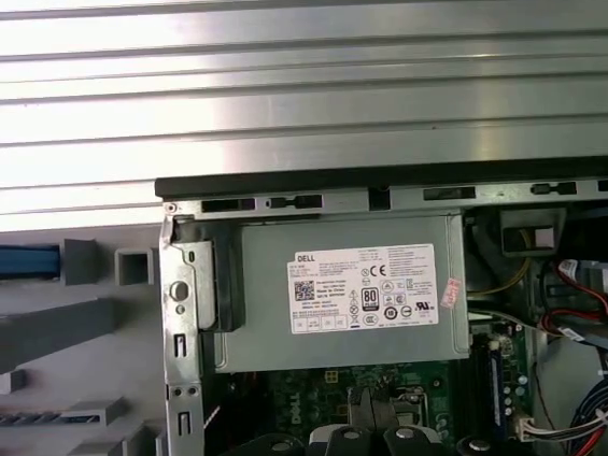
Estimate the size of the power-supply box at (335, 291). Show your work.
Real size ~ 11.3 cm
Opposite edges: (245, 297), (461, 285)
Size in the image = sqrt((461 - 245)**2 + (297 - 285)**2) = 216 px
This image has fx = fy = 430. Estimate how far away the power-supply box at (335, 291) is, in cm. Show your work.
Depth = focal length * real size / size in the image = 430 * 11.3 / 216 = 22.5 cm
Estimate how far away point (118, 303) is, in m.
0.369
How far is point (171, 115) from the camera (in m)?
0.380
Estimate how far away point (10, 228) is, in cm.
37.3
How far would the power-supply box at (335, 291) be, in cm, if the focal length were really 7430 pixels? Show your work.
Depth = focal length * real size / size in the image = 7430 * 11.3 / 216 = 388.7 cm
